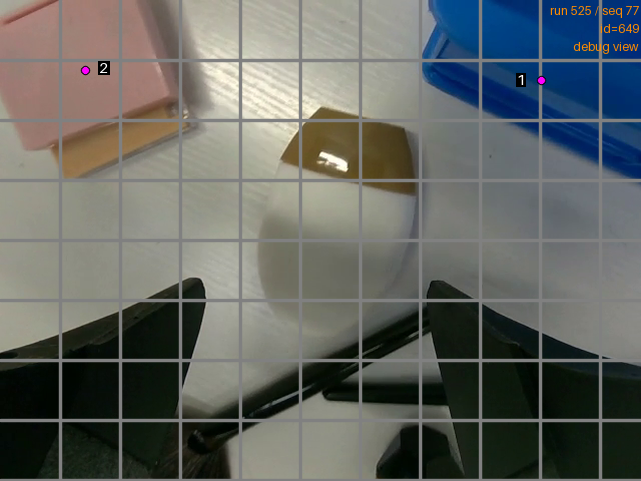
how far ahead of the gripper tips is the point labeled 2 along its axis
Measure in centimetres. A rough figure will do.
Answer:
7
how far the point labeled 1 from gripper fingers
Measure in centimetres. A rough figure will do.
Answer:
10
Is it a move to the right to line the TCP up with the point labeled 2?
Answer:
no
